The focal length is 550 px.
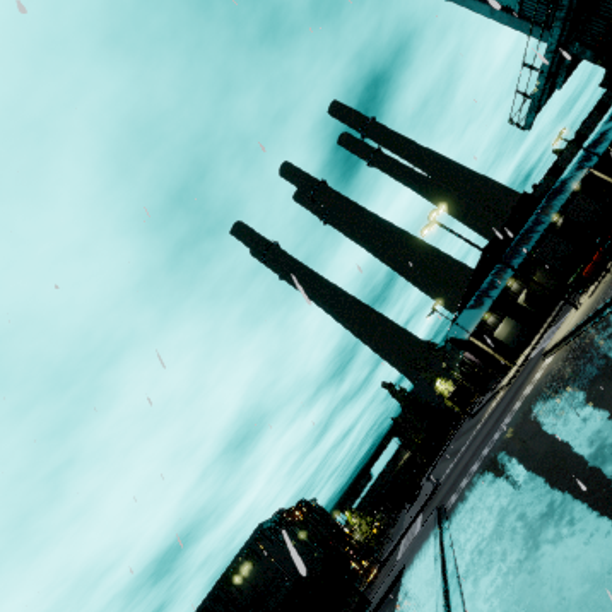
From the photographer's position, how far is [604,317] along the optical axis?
71.4 ft

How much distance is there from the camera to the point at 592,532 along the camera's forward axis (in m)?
8.48

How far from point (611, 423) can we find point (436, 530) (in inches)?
629

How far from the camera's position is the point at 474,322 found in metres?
60.5

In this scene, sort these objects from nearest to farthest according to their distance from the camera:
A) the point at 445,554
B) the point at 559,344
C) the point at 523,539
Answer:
the point at 523,539, the point at 445,554, the point at 559,344

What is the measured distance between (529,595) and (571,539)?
118cm

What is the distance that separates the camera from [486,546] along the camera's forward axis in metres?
15.0

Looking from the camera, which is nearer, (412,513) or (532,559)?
(532,559)

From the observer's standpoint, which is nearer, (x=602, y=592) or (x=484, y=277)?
(x=602, y=592)

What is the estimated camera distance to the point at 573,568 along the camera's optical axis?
8288 mm

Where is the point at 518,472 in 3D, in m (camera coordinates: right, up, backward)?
(6.68, -5.09, -17.45)

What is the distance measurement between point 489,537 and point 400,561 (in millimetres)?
19408

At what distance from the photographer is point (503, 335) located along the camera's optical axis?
64.5 metres

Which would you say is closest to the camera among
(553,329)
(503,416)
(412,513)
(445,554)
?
(445,554)

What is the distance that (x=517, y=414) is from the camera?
28605 mm

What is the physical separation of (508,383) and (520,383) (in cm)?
1197

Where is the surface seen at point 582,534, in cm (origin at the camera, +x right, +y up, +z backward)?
(434, -352, -884)

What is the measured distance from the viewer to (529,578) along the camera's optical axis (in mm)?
9914

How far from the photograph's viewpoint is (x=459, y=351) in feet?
233

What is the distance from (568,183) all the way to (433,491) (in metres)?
38.7

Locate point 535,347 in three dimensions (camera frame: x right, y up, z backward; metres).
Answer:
(20.98, -3.56, -49.79)

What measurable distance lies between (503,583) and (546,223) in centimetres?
5699

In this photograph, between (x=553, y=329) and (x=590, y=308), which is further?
(x=553, y=329)
